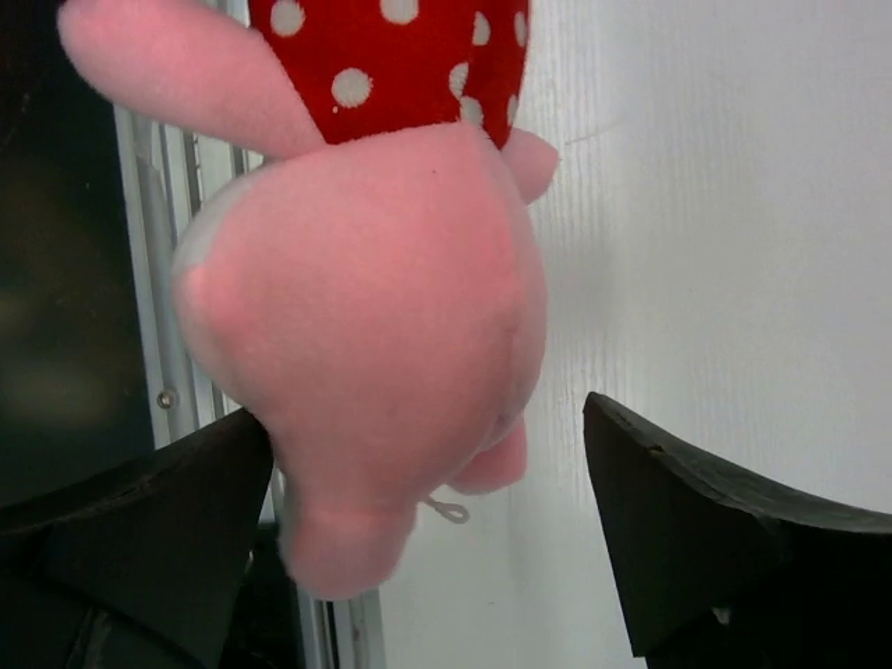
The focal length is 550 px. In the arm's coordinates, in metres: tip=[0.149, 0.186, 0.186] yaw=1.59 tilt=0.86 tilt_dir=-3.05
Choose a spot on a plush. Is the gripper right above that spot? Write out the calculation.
Plush: at (360, 282)
Going straight down, the gripper lands at: (429, 409)
Error right in the image ≈ -0.010 m
Error up in the image ≈ 0.032 m
Image right, in the arm's axes = (cos(yaw), sin(yaw)) = (cos(1.59), sin(1.59)) = (-0.019, 1.000)
Image up, in the arm's axes = (-sin(yaw), cos(yaw)) = (-1.000, -0.019)
Move = error right * image right + error up * image up = -0.010 * (-0.019, 1.000) + 0.032 * (-1.000, -0.019) = (-0.032, -0.011) m
New position = tip + move = (0.149, 0.186) + (-0.032, -0.011) = (0.117, 0.175) m
Length of the move = sqrt((-0.032)^2 + (-0.011)^2) = 0.034 m
Lined up (within 0.02 m)? 0.034 >= 0.02, so no
